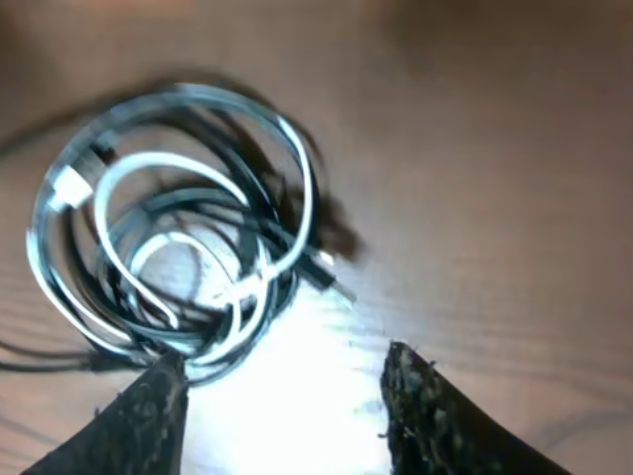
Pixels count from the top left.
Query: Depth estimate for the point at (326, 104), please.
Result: 19.8 centimeters
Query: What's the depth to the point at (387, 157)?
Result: 20.2 centimeters
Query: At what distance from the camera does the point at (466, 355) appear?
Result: 22.4 centimeters
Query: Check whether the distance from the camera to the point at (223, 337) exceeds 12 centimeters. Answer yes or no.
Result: Yes
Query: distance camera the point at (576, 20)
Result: 18.5 centimeters
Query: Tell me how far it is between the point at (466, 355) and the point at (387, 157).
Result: 10.8 centimeters
